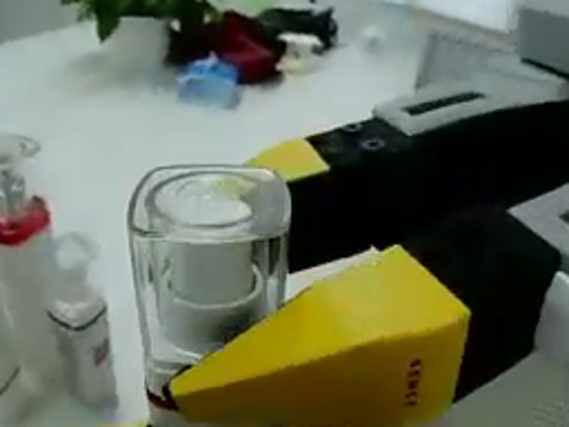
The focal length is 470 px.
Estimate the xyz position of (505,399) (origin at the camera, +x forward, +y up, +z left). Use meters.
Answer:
(0.336, -0.147, -0.188)

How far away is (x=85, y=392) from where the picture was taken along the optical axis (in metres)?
0.260

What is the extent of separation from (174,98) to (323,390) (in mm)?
813

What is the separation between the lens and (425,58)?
139.6 centimetres

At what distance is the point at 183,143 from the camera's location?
0.657 meters

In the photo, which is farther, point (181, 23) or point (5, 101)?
point (181, 23)

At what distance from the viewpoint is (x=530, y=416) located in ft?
1.060

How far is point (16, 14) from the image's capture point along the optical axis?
2378 millimetres

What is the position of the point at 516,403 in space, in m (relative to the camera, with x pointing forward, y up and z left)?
(0.333, -0.151, -0.198)

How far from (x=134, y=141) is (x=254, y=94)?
1.087 ft

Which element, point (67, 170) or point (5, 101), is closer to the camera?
point (67, 170)

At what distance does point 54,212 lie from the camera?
0.458 m

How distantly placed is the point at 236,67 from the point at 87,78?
1.013ft

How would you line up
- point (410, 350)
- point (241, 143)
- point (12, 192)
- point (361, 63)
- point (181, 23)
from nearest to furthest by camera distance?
point (410, 350)
point (12, 192)
point (241, 143)
point (181, 23)
point (361, 63)

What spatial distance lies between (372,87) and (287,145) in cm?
104.5

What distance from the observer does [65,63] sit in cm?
98.3

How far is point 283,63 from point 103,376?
970mm

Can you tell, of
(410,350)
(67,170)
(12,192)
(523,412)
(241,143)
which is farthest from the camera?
(241,143)

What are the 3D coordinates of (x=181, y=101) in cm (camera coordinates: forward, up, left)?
(81.4, 20.2, 18.1)

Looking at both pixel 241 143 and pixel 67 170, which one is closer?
pixel 67 170

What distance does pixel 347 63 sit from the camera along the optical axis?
1.316 m

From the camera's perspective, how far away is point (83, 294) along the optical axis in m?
0.226

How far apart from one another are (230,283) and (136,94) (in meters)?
0.829
